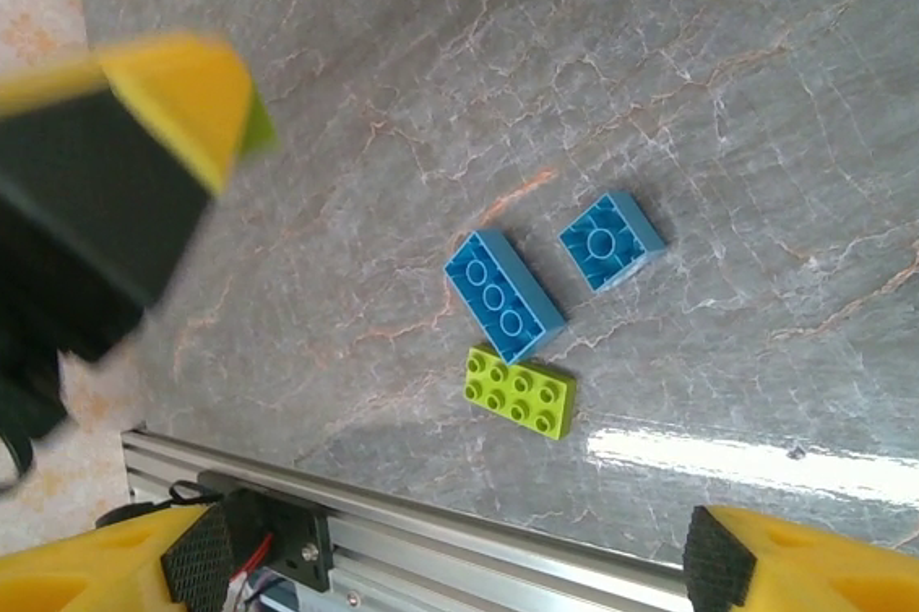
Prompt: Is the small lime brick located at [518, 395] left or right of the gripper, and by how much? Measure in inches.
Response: 1.3 in right

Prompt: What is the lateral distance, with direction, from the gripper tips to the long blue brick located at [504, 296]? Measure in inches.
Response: 1.0 in right

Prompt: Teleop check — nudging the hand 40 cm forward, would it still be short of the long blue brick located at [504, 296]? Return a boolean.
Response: false

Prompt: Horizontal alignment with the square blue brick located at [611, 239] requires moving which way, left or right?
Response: right

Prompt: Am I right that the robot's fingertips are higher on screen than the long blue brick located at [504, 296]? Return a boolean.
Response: false

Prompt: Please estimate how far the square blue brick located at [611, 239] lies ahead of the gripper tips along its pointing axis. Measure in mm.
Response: roughly 195 mm

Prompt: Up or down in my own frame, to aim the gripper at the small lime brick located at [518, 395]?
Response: down

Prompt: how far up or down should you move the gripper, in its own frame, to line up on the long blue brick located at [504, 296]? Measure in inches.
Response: 2.6 in down

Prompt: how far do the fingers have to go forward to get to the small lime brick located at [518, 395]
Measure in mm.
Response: roughly 208 mm

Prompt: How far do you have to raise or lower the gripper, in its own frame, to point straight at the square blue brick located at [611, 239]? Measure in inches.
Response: 1.1 in down

